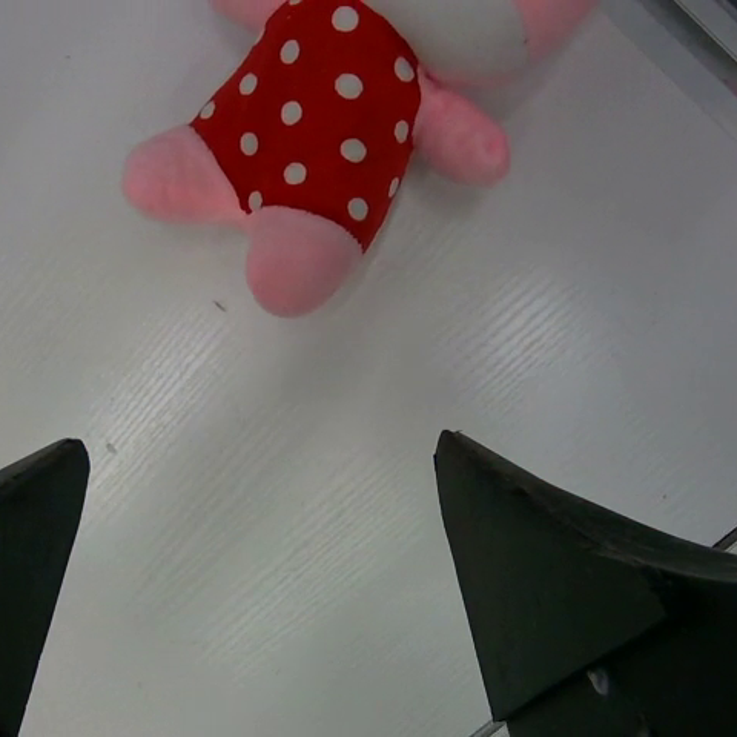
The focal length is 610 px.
What's the depth to the pink polka-dot toy near (297, 154)?
a) 208.1cm
b) 95.2cm
c) 19.9cm
d) 43.5cm
Answer:
c)
Which side would I find the pink polka-dot toy near (297, 154) on relative to my fingers, left or right?
a) right
b) left
Answer:
a)
